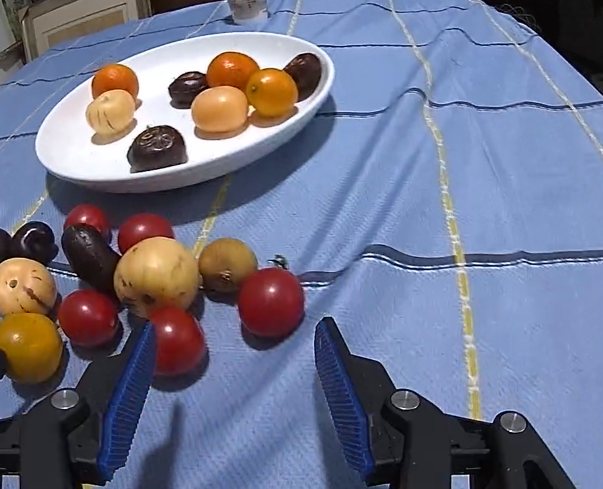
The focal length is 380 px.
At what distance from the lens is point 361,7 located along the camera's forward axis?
19.39 inches

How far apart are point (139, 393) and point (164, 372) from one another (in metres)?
0.056

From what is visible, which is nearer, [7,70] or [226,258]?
[226,258]

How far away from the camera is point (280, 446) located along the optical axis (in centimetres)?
13.3

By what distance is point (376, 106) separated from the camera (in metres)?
0.297

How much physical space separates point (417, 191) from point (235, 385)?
0.489 feet

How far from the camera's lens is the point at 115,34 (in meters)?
0.595

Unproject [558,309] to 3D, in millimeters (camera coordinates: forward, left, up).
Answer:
(162, -133, -34)

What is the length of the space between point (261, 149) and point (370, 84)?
165 millimetres

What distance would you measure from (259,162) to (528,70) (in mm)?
311

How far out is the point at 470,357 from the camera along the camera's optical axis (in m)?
0.153

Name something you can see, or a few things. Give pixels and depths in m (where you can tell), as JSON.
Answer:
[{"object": "red tomato", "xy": [271, 301], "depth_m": 0.158}, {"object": "orange-yellow fruit", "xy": [28, 348], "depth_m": 0.137}, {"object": "white plate", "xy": [62, 155]}]

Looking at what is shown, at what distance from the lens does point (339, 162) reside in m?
0.249

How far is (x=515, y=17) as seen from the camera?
1038 millimetres

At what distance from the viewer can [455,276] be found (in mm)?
182

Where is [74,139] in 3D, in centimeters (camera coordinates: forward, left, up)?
(28.3, 19.6, 9.3)

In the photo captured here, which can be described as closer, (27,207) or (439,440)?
(439,440)

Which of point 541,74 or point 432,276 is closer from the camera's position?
point 432,276
